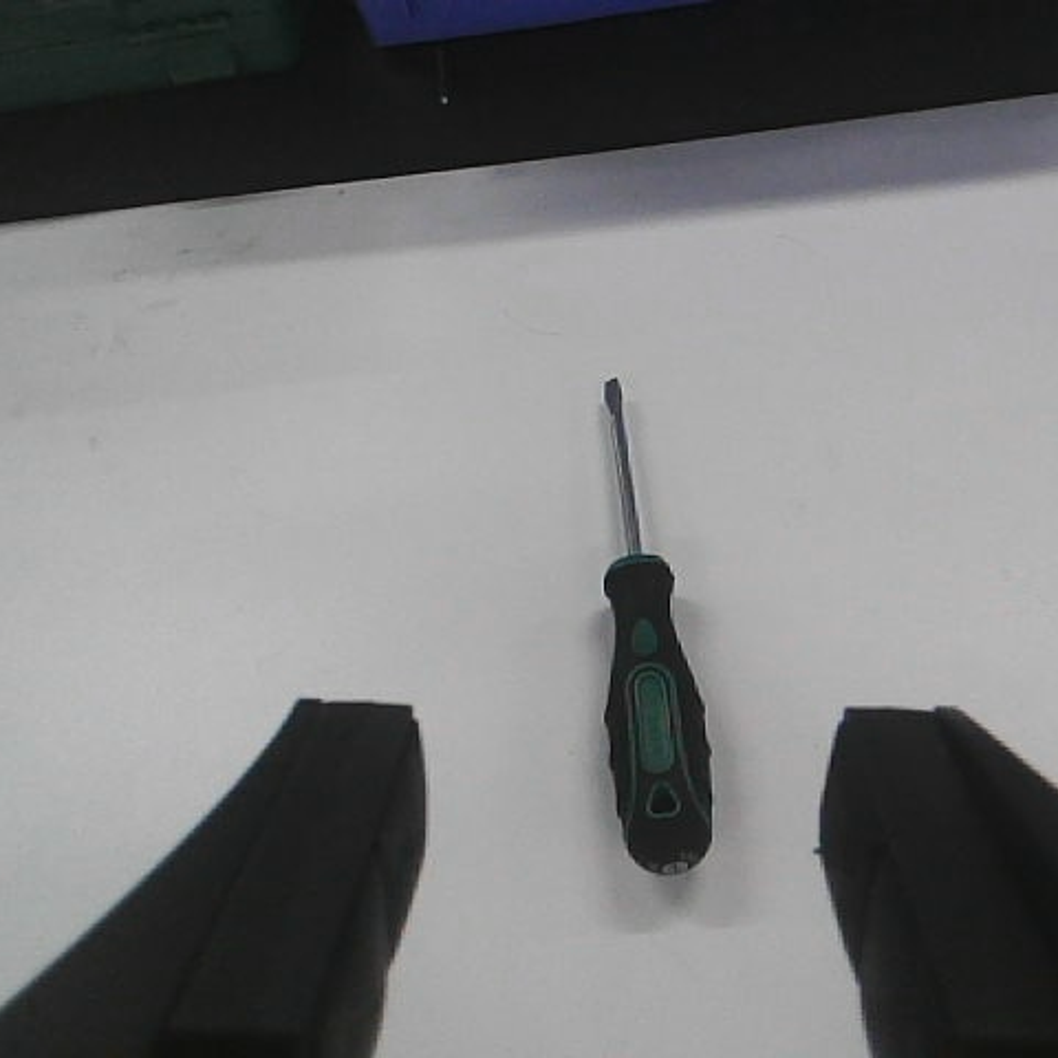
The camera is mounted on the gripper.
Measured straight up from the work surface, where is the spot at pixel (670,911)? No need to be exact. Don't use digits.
zero centimetres

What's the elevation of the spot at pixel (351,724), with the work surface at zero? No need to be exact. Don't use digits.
twenty-four centimetres

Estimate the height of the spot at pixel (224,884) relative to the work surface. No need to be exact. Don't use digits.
twenty-five centimetres

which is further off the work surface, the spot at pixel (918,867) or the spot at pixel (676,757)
the spot at pixel (918,867)

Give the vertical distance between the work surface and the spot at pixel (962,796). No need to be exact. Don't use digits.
twenty-four centimetres

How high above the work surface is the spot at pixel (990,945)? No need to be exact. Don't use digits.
twenty-five centimetres

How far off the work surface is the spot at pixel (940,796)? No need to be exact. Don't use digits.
twenty-four centimetres

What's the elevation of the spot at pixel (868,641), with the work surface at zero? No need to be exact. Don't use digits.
zero centimetres

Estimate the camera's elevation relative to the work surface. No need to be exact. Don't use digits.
thirty-three centimetres

